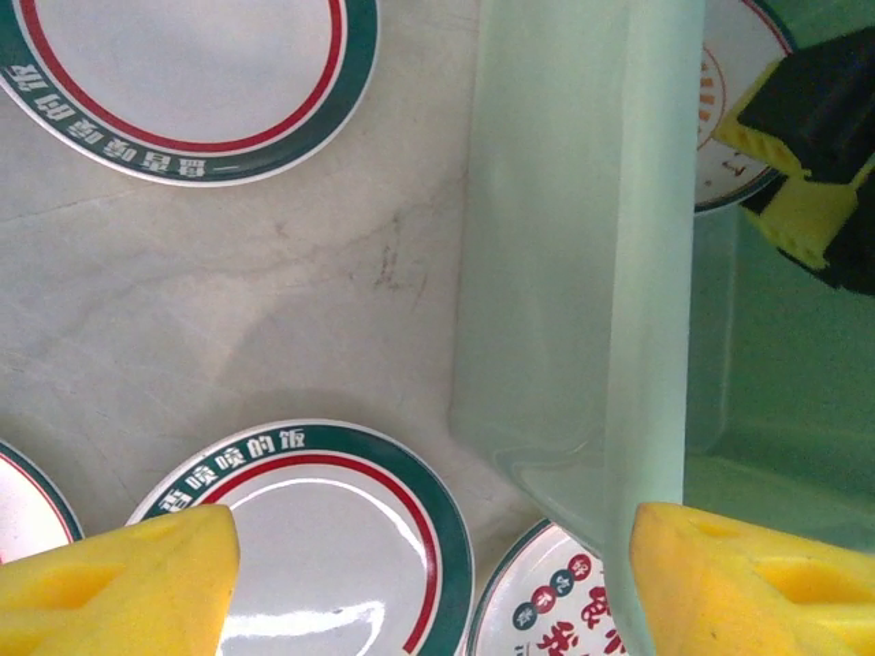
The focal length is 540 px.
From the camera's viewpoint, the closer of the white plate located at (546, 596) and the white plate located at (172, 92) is the white plate located at (172, 92).
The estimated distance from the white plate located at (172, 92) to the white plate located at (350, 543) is 25.0 centimeters.
